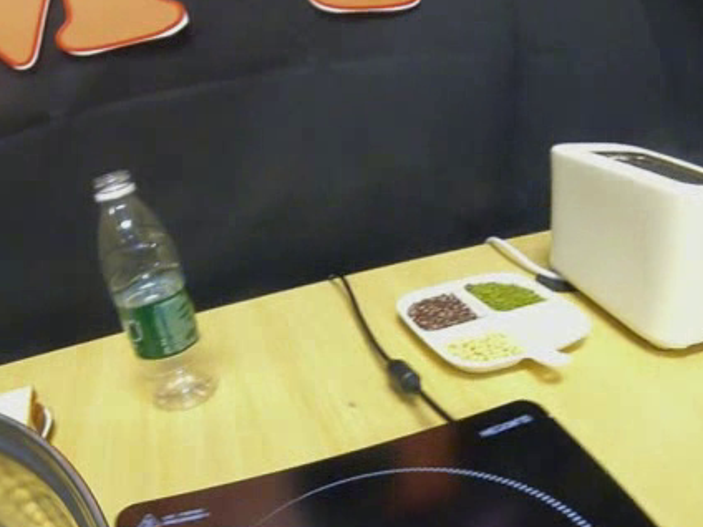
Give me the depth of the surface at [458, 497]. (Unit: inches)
~9.6 inches
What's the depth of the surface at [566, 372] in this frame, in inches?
~16.5 inches
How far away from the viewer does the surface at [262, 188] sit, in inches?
~26.3 inches
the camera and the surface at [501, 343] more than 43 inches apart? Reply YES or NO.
NO
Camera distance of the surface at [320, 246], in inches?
~28.3 inches
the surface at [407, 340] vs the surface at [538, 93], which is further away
The surface at [538, 93]
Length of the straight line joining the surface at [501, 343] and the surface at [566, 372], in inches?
~2.6 inches
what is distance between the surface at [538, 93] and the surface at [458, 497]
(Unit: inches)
~28.0 inches
